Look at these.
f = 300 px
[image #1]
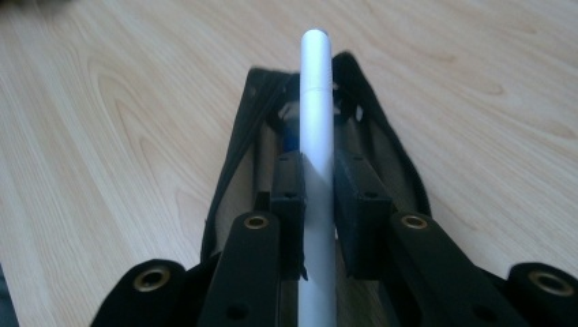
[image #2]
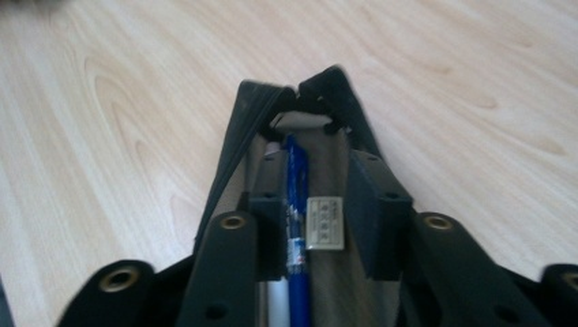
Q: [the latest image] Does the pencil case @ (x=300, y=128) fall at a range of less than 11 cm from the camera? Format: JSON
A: {"value": false}
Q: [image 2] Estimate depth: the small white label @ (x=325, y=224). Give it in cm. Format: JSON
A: {"value_cm": 19.4}
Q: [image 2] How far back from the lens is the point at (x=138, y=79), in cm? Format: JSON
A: {"value_cm": 26.2}
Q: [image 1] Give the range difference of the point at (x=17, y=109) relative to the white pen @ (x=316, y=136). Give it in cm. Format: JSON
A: {"value_cm": 15.8}
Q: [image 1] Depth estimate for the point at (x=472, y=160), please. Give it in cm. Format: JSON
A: {"value_cm": 19.3}
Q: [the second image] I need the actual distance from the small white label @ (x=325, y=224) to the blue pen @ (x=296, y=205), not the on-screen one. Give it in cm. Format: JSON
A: {"value_cm": 2.3}
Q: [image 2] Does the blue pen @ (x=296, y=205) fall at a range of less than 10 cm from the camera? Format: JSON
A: {"value": false}
